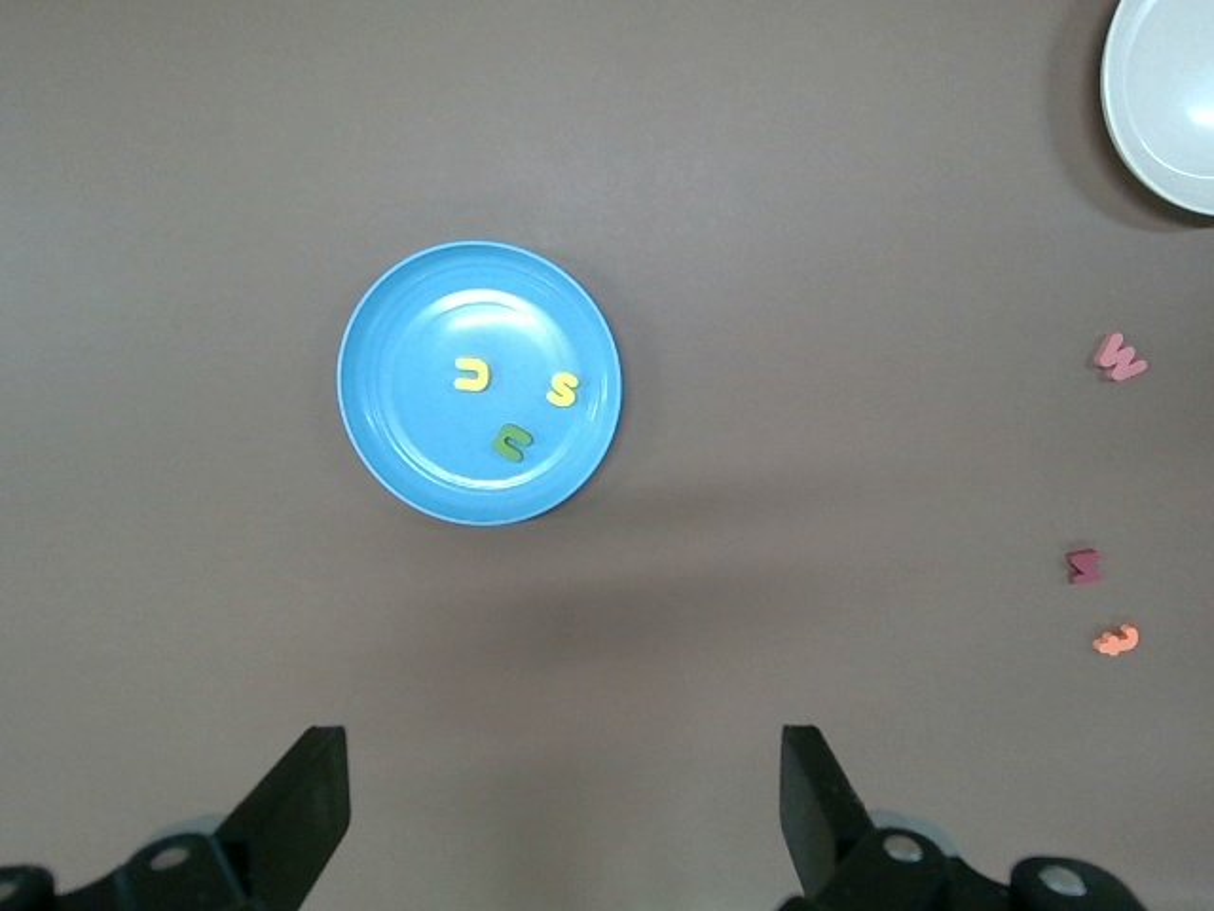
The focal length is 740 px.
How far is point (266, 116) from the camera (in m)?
0.499
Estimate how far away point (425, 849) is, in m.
0.598
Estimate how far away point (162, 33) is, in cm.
49.0
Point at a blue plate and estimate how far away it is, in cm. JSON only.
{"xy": [478, 365], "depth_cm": 52.3}
